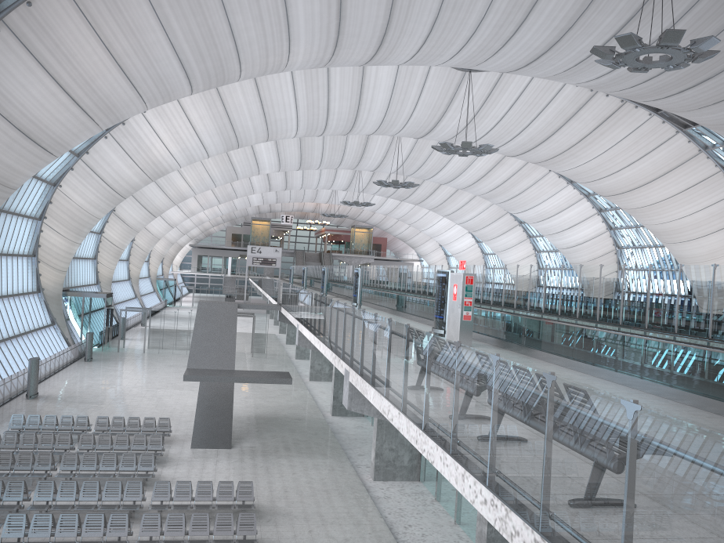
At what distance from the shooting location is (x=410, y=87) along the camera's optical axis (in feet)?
142

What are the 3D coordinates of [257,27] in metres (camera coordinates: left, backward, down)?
(3.92, -26.20, -9.15)

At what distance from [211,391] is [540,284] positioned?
15430 millimetres

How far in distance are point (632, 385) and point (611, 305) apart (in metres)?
4.13

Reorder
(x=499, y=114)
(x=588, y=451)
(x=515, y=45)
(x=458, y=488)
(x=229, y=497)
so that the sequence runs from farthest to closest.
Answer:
(x=499, y=114) > (x=515, y=45) > (x=229, y=497) > (x=458, y=488) > (x=588, y=451)

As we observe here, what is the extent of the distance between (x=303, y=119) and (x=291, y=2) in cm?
2002

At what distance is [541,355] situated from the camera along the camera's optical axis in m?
15.1

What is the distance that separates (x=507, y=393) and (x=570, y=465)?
1.07m

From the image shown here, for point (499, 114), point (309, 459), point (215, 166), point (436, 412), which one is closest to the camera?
point (436, 412)

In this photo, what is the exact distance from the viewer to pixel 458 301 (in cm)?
1729

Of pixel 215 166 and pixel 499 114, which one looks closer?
pixel 499 114

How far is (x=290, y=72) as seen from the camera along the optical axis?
4076cm

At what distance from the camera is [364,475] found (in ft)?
76.0

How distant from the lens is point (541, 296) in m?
19.0

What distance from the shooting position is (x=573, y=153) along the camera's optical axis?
4922 centimetres

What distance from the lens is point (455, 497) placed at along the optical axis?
63.5ft

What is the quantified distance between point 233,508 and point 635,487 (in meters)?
16.3

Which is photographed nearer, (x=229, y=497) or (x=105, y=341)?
(x=229, y=497)

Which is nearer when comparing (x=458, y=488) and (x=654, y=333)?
(x=458, y=488)

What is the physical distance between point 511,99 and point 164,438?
30.4 metres

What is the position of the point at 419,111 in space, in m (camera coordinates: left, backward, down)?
(-3.80, -45.81, -10.53)

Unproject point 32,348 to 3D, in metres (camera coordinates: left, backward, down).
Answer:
(18.16, -38.54, 4.24)

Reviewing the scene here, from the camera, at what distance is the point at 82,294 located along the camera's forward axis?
48.9 m
